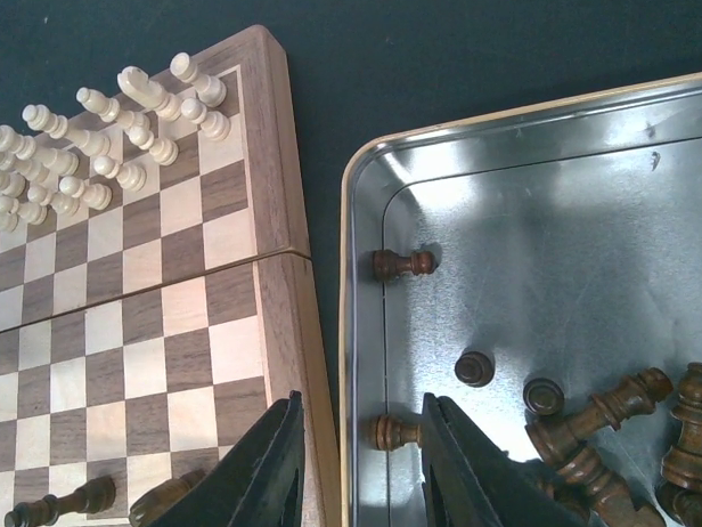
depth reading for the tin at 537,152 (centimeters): 19.4
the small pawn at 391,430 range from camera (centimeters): 19.2
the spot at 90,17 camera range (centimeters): 37.5
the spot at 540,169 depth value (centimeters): 20.4
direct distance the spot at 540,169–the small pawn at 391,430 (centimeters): 13.5
